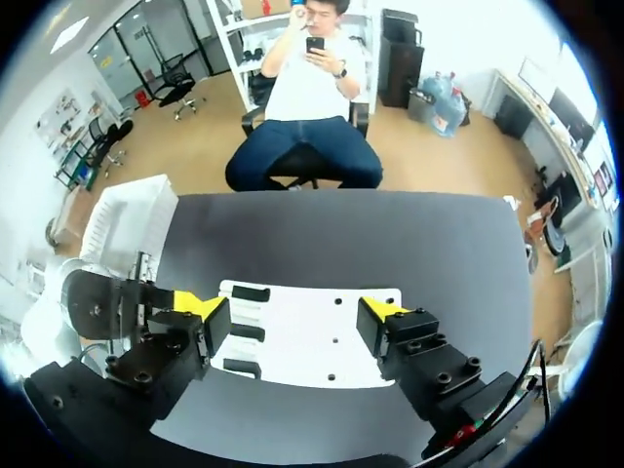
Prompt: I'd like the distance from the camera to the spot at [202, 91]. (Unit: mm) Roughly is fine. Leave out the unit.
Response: 2537

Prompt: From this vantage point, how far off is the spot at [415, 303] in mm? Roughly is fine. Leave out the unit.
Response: 279

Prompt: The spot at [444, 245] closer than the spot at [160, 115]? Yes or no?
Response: Yes

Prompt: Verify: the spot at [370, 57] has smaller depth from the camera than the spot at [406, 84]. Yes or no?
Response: Yes

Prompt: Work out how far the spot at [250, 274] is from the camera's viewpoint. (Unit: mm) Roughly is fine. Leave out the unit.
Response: 342

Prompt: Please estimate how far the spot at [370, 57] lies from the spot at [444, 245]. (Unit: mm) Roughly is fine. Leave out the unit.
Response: 1693

